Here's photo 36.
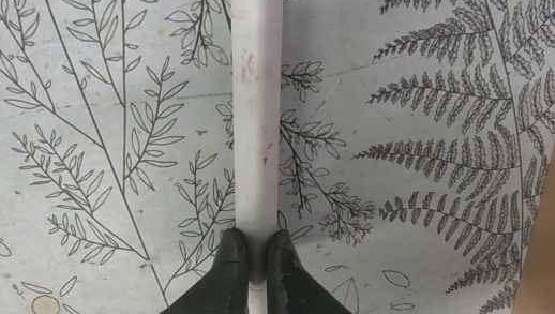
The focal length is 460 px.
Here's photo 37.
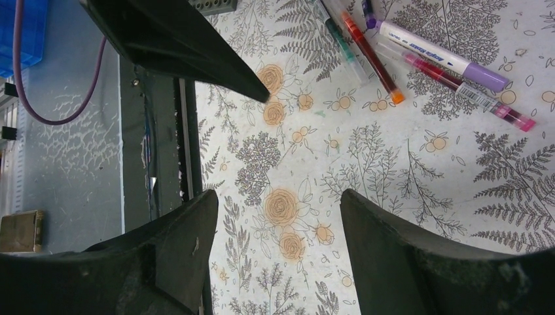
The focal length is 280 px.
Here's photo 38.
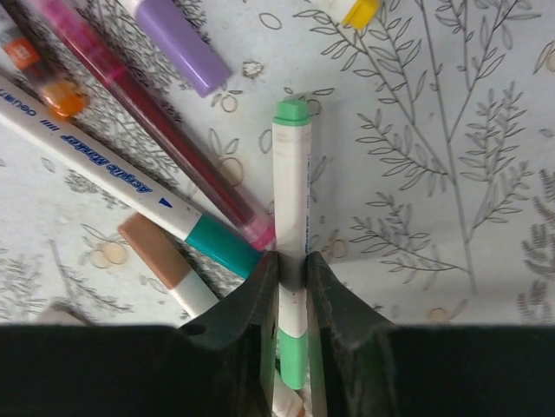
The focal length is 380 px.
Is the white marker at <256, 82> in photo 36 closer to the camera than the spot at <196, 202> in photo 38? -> yes
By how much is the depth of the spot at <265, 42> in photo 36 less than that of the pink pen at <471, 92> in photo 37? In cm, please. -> 10.9 cm
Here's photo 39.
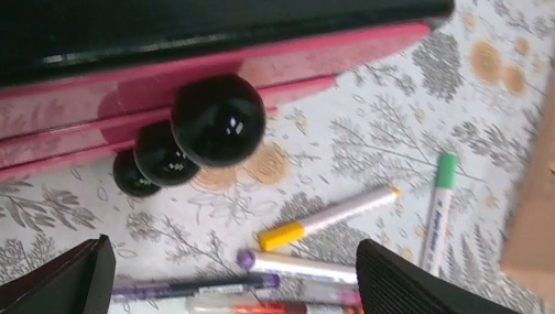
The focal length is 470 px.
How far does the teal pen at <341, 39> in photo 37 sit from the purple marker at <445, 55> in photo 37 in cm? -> 9.8 cm
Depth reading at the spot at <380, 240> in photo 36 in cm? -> 15.8 cm
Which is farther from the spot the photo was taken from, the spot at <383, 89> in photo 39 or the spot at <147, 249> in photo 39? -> the spot at <383, 89> in photo 39
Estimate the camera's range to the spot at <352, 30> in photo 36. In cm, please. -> 13.2 cm
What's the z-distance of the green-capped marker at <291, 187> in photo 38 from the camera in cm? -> 12.6 cm
